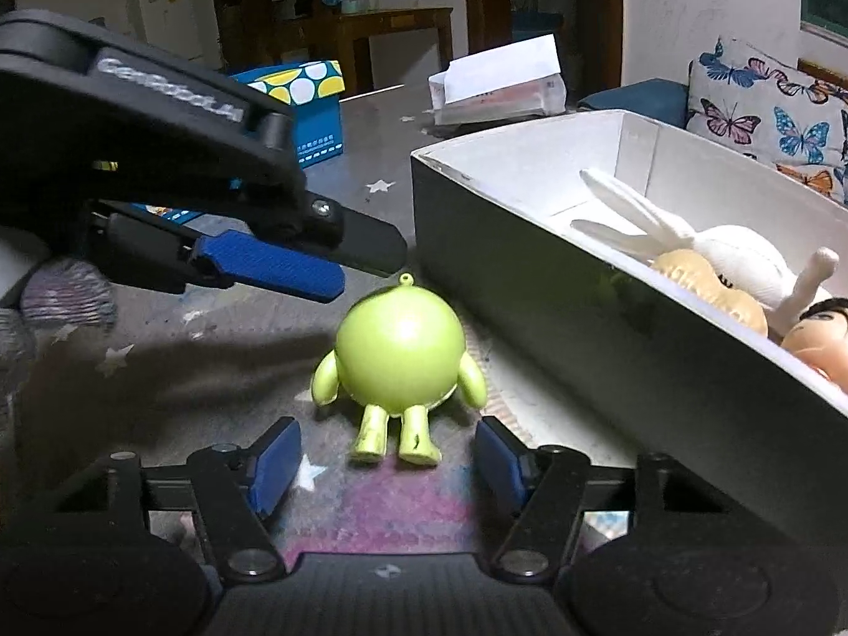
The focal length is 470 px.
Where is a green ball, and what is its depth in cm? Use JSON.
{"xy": [399, 343], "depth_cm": 15.4}
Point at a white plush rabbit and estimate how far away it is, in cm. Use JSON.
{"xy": [742, 258], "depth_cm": 17.0}
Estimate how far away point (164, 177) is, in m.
0.10
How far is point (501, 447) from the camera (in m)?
0.11
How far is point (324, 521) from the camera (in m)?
0.15
